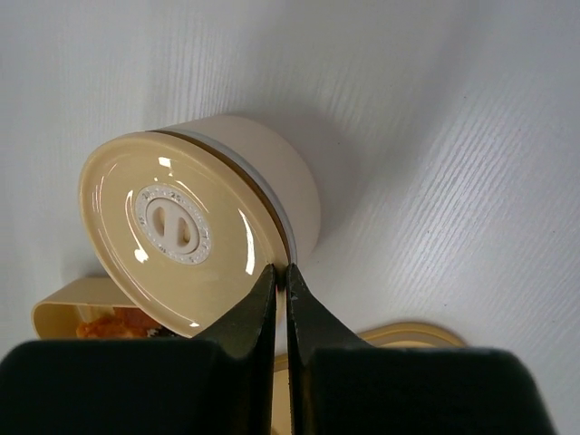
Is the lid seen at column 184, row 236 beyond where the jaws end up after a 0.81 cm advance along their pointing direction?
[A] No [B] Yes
[B]
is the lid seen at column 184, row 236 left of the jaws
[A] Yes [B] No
[A]
